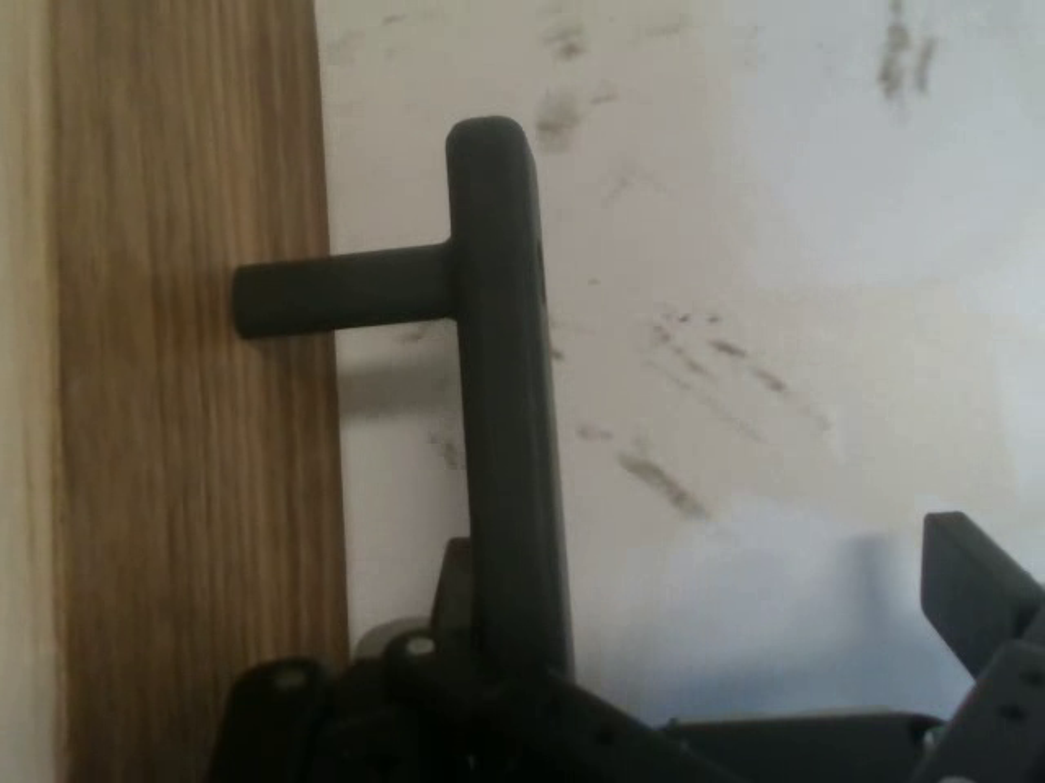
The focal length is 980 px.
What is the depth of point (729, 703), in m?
0.221
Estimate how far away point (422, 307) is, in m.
0.164
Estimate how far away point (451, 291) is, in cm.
16.2
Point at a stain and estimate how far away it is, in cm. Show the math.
Pixel: (557, 110)
Edges: (559, 92), (559, 152)
Span in pixels = 152 - 92 = 60 px
Actual span ≈ 1.5 cm
Distance from the camera = focal length · actual span / span in pixels = 980 · 1.5 / 60 = 24.5 cm
